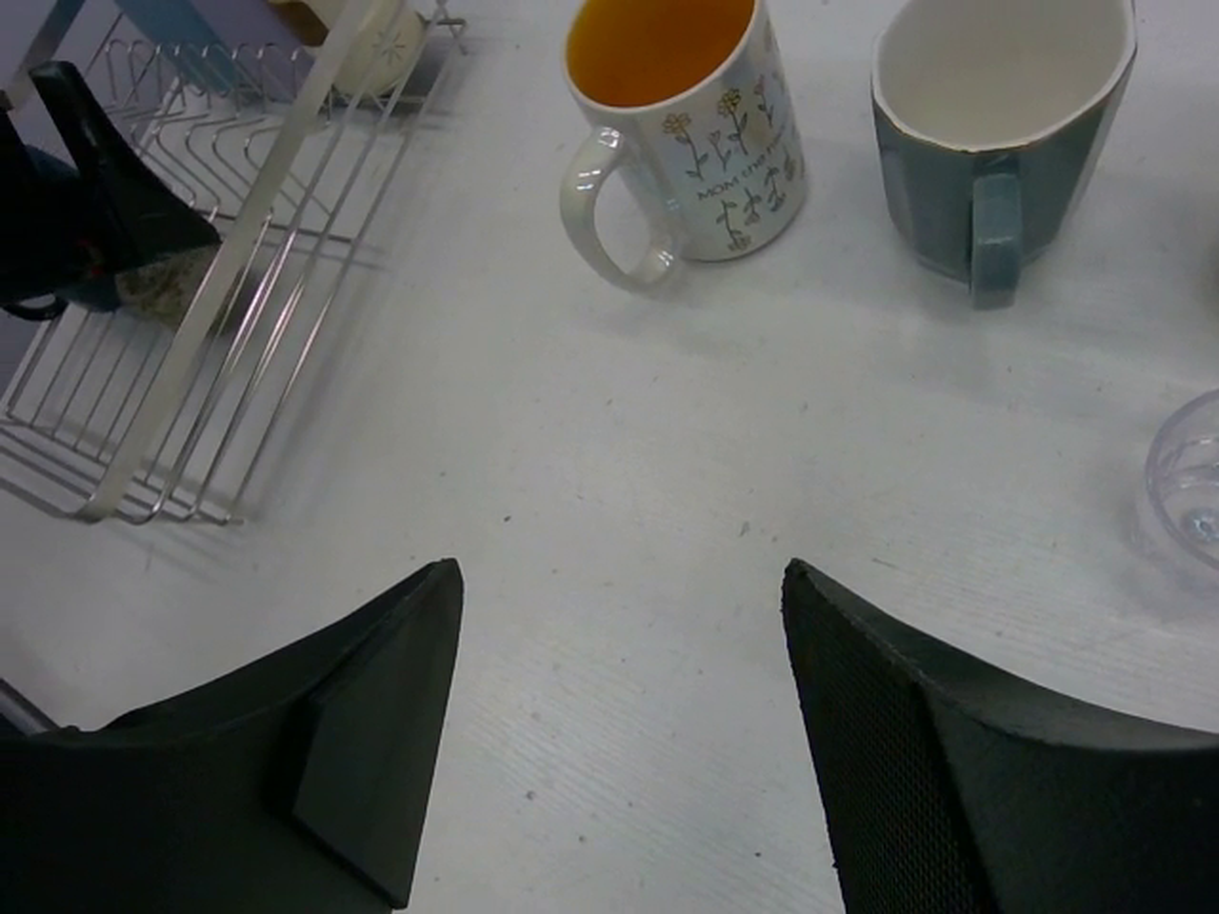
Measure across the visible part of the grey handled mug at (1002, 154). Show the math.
Actual span: about 7.4 cm
Edges: (879, 154), (1099, 154)
Span in the image = 1099 - 879 = 220 px
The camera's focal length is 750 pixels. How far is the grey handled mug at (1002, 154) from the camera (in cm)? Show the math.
Distance = focal length * actual span / span in the image = 750 * 7.4 / 220 = 25.2 cm
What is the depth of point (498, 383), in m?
0.427
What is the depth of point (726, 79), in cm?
28.6
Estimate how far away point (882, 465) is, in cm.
33.5
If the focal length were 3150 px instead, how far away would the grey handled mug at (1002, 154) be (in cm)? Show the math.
Distance = focal length * actual span / span in the image = 3150 * 7.4 / 220 = 106.0 cm
